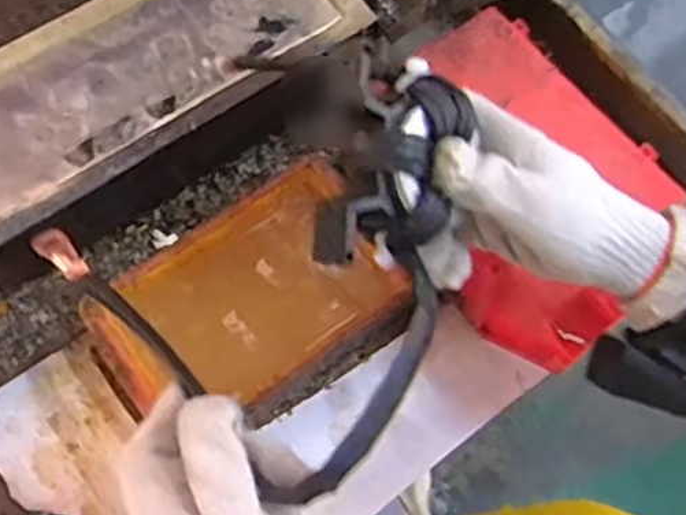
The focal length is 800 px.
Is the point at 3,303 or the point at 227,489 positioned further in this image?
the point at 3,303

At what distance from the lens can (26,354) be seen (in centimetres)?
61.4

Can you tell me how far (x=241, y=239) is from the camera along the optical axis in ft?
1.931

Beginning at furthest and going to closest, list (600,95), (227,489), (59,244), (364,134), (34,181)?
(600,95) → (34,181) → (59,244) → (364,134) → (227,489)

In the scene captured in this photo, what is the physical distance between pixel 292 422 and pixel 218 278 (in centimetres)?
11.7

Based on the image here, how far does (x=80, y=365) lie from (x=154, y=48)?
24.2 centimetres

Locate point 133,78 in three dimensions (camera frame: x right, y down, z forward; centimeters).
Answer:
(-15.4, -13.3, 60.8)

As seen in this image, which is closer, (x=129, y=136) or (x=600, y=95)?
(x=129, y=136)

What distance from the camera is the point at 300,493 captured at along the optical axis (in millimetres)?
337

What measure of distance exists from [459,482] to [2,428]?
3.076ft

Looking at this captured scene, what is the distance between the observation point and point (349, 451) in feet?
1.099

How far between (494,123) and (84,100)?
1.099 ft

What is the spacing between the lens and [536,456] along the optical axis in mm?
1451

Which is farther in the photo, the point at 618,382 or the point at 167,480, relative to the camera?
the point at 618,382

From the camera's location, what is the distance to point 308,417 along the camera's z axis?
23.38 inches

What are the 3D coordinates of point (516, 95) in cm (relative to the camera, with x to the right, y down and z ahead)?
(12.7, -11.8, 57.3)

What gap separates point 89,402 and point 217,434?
302 millimetres

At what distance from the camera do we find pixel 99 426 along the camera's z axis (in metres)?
0.597

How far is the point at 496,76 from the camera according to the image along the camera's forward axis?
0.576m

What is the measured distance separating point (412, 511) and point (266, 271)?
58.6 cm

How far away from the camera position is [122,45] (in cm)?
62.1

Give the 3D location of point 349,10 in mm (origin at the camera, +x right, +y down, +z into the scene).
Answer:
(6, -192, 621)

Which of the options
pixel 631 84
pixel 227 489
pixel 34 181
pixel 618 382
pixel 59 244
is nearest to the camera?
pixel 227 489
